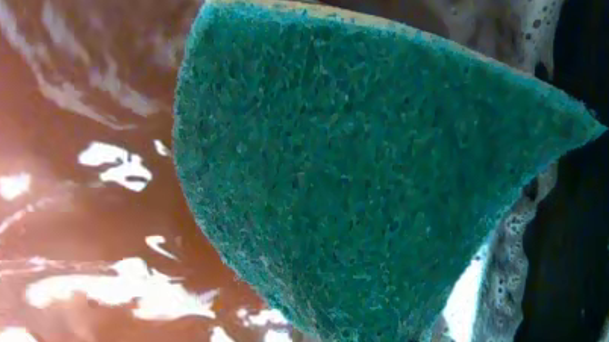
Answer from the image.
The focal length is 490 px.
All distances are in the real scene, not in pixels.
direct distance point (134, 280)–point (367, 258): 2.2 inches
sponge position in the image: (365, 179)
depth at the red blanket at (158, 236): not in frame
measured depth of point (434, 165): 2.9 inches
